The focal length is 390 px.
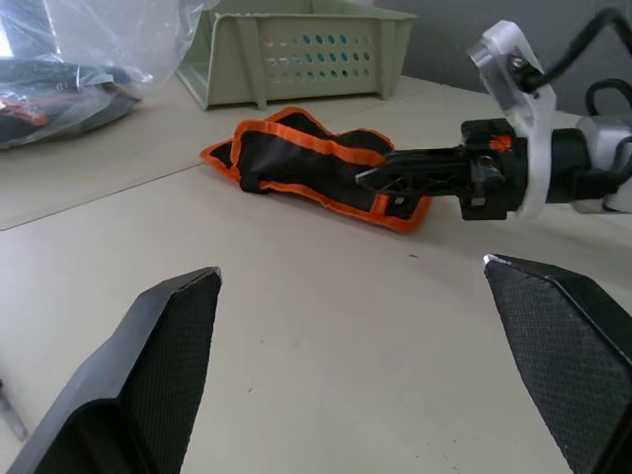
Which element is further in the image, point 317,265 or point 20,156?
point 20,156

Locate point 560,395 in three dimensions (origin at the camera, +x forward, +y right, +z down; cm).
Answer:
(7.1, 4.5, 2.9)

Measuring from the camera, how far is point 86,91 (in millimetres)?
367

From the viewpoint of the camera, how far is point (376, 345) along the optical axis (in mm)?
192

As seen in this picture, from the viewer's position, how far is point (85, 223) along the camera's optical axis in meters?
0.26

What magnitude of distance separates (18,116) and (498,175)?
370 millimetres

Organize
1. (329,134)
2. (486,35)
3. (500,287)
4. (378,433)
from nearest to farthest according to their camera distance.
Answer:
(500,287) → (378,433) → (486,35) → (329,134)

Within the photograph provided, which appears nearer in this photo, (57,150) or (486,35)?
(486,35)

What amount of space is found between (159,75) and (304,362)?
400 millimetres

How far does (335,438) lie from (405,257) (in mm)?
135

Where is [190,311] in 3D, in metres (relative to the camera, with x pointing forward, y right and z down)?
(0.079, -0.026, 0.015)

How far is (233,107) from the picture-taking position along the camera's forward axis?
19.10 inches

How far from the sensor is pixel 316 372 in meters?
0.18

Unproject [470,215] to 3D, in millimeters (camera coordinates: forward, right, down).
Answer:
(251, 100, -13)

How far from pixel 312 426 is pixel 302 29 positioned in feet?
1.47

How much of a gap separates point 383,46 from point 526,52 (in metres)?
0.36

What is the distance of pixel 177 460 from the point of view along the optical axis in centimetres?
7.0

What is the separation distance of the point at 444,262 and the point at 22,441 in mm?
232

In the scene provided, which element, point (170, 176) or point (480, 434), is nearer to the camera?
point (480, 434)

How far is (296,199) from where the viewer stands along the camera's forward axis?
0.31m

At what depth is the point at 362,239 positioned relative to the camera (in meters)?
0.27

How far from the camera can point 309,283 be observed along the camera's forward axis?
23.0cm

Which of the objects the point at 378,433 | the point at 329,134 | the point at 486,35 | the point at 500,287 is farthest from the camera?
the point at 329,134
